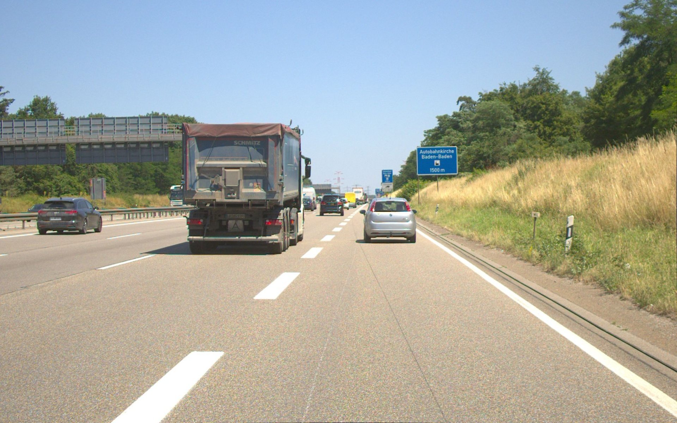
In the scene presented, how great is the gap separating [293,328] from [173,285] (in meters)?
6.50

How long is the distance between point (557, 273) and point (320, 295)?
21.4ft

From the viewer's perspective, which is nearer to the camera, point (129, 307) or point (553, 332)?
point (553, 332)

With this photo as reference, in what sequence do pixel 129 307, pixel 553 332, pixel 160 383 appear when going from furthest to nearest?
pixel 129 307 > pixel 553 332 > pixel 160 383

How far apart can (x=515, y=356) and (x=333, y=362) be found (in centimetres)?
179

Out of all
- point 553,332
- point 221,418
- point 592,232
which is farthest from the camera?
point 592,232

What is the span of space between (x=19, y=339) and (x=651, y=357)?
6.37 metres

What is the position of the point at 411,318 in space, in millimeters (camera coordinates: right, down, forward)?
(936, 1372, 14993)

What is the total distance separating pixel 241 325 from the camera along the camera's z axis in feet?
46.6

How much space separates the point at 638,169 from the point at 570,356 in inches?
833

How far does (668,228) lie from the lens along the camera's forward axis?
22759 mm

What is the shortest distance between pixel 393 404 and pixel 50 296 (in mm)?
10064

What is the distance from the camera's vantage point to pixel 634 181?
30722 millimetres

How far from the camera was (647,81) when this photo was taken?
7120cm

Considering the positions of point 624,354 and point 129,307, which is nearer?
point 624,354

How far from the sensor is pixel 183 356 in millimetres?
11372

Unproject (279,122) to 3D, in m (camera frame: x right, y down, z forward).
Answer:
(-1.38, -2.03, 29.15)

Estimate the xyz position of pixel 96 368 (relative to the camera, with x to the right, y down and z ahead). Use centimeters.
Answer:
(-210, 140, 1060)

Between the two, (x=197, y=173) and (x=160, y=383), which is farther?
(x=197, y=173)

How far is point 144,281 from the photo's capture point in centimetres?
2083

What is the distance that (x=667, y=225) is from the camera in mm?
23862

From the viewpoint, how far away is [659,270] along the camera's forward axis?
60.4ft

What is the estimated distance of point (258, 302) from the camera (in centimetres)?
1698
